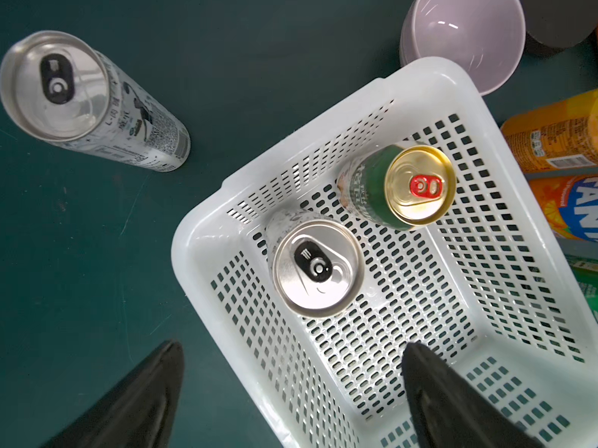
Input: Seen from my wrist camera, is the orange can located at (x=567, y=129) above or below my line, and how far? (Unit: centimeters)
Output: up by 4.8
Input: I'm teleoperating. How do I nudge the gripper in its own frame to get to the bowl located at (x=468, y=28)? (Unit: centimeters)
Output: right by 17.8; up by 12.8; forward by 24.8
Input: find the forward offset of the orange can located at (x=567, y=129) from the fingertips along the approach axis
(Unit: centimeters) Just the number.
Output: 16.7
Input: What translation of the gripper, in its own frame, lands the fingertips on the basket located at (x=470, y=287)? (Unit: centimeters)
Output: right by 20.1; down by 11.4; forward by 16.0
